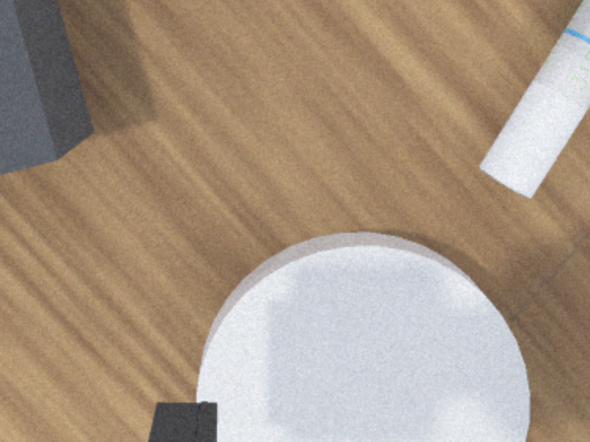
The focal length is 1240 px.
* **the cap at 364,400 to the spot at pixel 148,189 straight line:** 53 mm
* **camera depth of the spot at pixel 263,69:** 220 mm
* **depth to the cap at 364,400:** 216 mm
